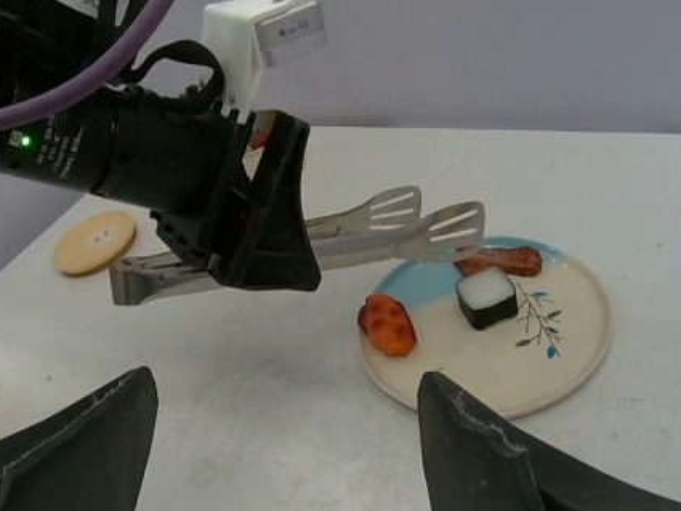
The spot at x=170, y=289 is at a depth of 0.419 meters.
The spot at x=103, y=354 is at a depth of 0.642 meters.
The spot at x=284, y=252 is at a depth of 0.368 meters.
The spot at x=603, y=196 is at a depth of 0.630 meters.
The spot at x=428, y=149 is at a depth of 0.780 meters.
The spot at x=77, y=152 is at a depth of 0.285 meters.
